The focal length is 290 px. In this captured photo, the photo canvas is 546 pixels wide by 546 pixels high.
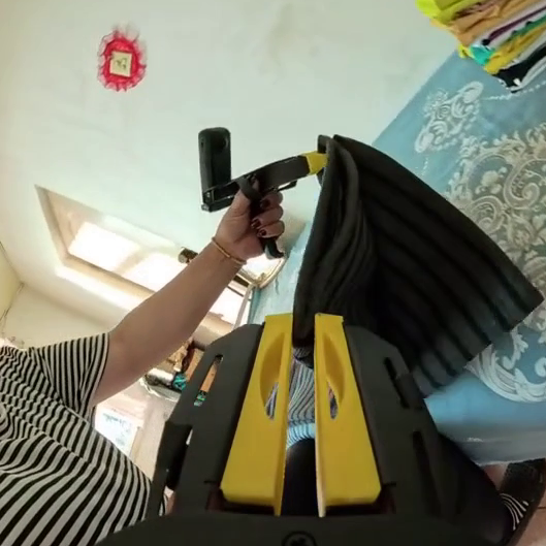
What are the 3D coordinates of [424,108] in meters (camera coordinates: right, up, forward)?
(0.433, 0.509, 0.726)

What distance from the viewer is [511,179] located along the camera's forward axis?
33.4 cm

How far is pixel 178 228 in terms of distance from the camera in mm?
1674

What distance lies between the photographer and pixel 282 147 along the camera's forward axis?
3.786 ft

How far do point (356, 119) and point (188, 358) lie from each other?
2.60 m

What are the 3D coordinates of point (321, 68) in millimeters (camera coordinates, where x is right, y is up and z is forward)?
(150, 722, 881)

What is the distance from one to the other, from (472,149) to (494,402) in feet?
1.52

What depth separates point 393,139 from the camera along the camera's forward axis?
0.84 meters

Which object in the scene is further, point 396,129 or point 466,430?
point 396,129

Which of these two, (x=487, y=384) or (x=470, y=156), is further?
(x=470, y=156)

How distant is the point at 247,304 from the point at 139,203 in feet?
2.83

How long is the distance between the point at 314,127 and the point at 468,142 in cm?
69.4

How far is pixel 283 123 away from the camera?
1074 mm

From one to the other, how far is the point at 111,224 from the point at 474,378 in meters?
2.17

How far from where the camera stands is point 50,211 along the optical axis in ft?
6.22

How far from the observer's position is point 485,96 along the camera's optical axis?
1.516 ft

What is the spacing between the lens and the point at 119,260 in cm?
231.2

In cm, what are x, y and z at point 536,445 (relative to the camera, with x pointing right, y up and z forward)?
(35.2, -21.5, 23.3)

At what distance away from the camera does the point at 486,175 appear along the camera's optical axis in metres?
0.39

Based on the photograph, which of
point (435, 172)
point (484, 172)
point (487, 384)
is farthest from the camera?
point (435, 172)

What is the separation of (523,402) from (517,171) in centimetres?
33.0

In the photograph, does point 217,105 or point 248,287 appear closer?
point 217,105

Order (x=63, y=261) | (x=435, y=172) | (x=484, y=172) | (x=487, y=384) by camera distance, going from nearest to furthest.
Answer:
1. (x=487, y=384)
2. (x=484, y=172)
3. (x=435, y=172)
4. (x=63, y=261)
